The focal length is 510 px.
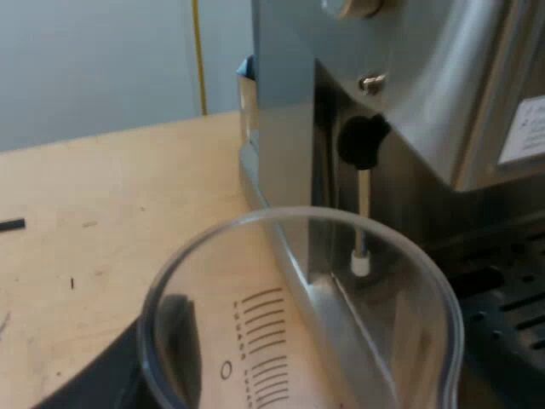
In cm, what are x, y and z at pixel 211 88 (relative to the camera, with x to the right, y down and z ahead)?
(-13.8, -26.4, 105.5)

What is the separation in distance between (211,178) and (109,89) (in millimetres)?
577

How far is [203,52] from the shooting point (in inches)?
39.38

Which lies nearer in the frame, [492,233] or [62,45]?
[492,233]

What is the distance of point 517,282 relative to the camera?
0.37m

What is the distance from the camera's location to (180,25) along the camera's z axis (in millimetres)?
970

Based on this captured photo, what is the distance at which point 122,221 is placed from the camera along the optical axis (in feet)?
1.61

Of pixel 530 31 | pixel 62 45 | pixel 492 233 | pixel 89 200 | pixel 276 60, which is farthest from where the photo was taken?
pixel 62 45

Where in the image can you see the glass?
[264,329]

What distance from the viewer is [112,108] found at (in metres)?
1.04

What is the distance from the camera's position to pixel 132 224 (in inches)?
19.13

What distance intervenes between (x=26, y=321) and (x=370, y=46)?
33.8 cm

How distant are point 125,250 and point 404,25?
1.124 ft

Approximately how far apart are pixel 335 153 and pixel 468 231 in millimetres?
154

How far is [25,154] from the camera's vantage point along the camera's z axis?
563 mm

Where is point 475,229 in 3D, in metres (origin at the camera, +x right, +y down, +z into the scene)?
(0.151, 0.009, 0.399)

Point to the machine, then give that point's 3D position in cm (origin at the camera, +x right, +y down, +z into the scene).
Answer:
(409, 85), at (4.9, -5.0, 19.5)

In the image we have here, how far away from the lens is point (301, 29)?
28.2 cm

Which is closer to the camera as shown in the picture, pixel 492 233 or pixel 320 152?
pixel 320 152
